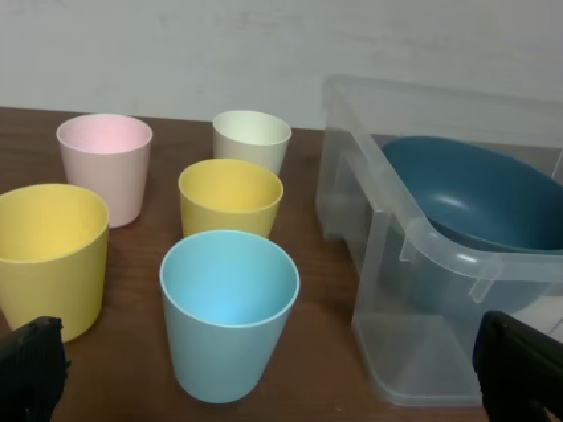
Which side of the blue cup at (229, 275), right or left from the camera's view, can a gripper come in from sideways with no risk of bumping the ribbed yellow cup at (39, 229)? Format: JSON

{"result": "right"}

Which object has less sideways clearance from the picture's left border, the ribbed yellow cup at (39, 229) or the blue cup at (229, 275)? Format: JSON

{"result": "the ribbed yellow cup"}

